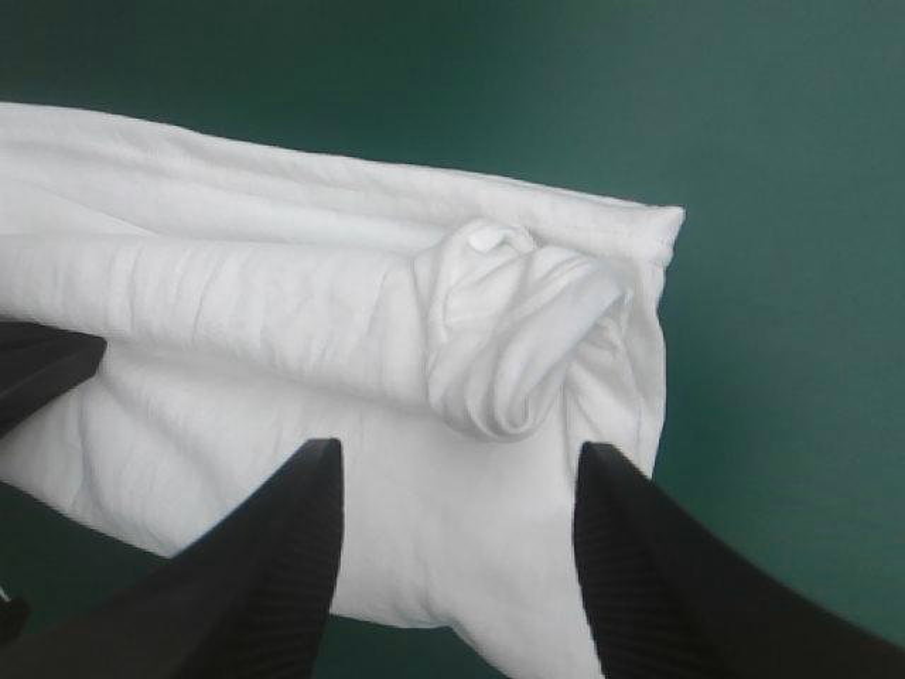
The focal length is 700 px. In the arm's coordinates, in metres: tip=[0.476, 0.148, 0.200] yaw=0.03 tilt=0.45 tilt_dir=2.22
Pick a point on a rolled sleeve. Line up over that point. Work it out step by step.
Rolled sleeve: pixel (518, 347)
Going straight down, the gripper lands at: (510, 439)
Offset right in the picture ≈ 0.002 m
Offset up in the picture ≈ 0.023 m
Picture right, in the arm's axes = (cos(yaw), sin(yaw)) = (cos(0.03), sin(0.03)) = (1.000, 0.030)
Picture up, in the arm's axes = (-sin(yaw), cos(yaw)) = (-0.030, 1.000)
Move = offset right * picture right + offset up * picture up = 0.002 * (1.000, 0.030) + 0.023 * (-0.030, 1.000) = (0.001, 0.023) m
Goal = tip + move = (0.476, 0.148) + (0.001, 0.023) = (0.477, 0.171) m
Length of the move = sqrt(0.001^2 + 0.023^2) = 0.023 m
Already lined up (within 0.02 m)? 0.023 >= 0.02, so no
